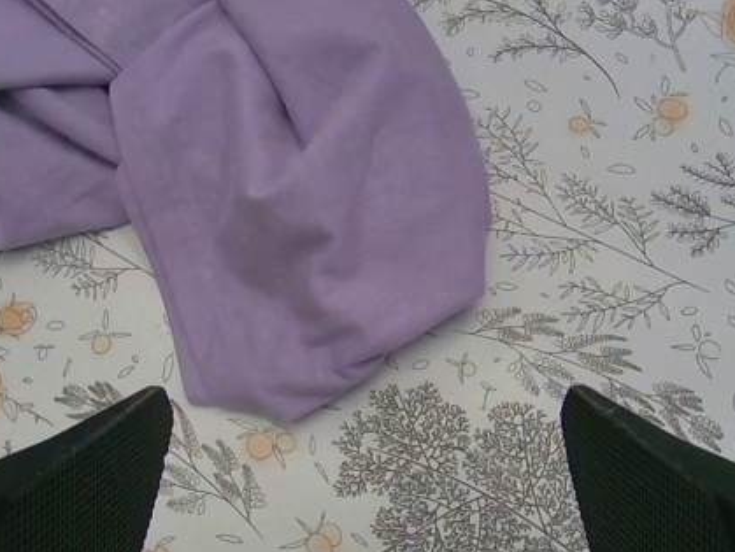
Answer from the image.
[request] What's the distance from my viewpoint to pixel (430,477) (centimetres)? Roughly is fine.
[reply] I'd say 27 centimetres.
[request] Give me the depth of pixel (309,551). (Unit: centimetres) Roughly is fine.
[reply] The depth is 27 centimetres.
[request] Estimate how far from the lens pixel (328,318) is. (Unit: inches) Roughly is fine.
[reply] It's roughly 11 inches from the lens.
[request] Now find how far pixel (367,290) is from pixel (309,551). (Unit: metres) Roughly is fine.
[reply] I get 0.11 metres.
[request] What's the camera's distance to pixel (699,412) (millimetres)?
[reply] The depth is 266 millimetres.
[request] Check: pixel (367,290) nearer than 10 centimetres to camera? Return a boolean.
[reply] False
